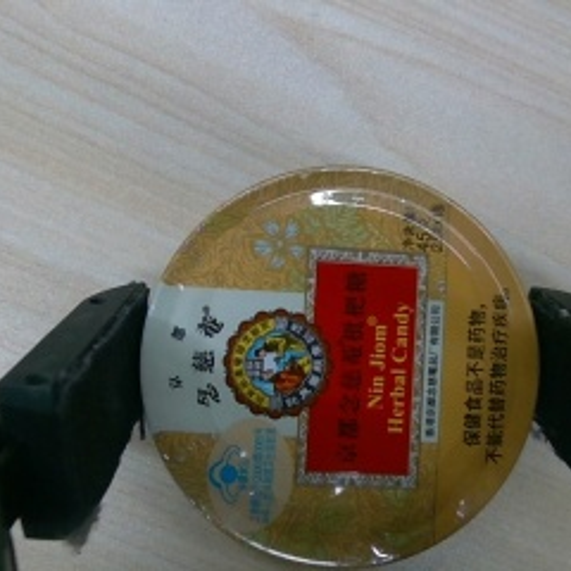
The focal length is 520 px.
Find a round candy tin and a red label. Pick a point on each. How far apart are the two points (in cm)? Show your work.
Round candy tin: at (341, 362), depth ≈ 7.8 cm
Red label: at (365, 291), depth ≈ 7.9 cm
Difference across the image ≈ 1.1 cm
Depth difference = 7.9 - 7.8 = 0.1 cm
Straight-line distance = √(difference across the image² + depth difference²) = √(1.1² + 0.1²) = 1.1 cm
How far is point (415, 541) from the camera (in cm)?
7.8
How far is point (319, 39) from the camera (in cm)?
11.7
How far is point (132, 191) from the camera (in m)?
0.11
